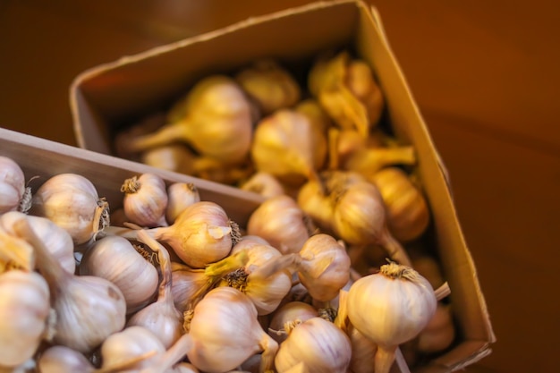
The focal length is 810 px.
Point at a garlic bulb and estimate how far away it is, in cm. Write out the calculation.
Position in the image: (76, 299)
Endpoints: (17, 222), (106, 336)
Size in pixels = √((106 - 17)² + (336 - 222)²) = 145 px
Actual size ≈ 8.3 cm
Distance = focal length · actual size / size in pixels = 810 · 8.3 / 145 = 46.4 cm
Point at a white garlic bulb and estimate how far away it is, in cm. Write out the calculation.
Position in the image: (72, 206)
Endpoints: (40, 186), (105, 226)
Size in pixels = √((105 - 40)² + (226 - 186)²) = 76 px
Actual size ≈ 4.8 cm
Distance = focal length · actual size / size in pixels = 810 · 4.8 / 76 = 51.2 cm
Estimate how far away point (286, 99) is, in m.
0.734
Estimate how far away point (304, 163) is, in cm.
68.0
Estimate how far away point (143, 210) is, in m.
0.552
